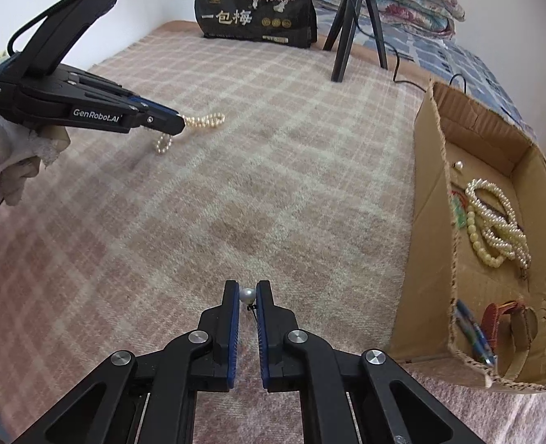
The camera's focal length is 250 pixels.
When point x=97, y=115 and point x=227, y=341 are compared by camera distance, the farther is point x=97, y=115.
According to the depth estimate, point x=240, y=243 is 15.8 centimeters from the camera.
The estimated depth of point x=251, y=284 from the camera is 14.3 centimeters.
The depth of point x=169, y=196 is 17.7 centimeters.
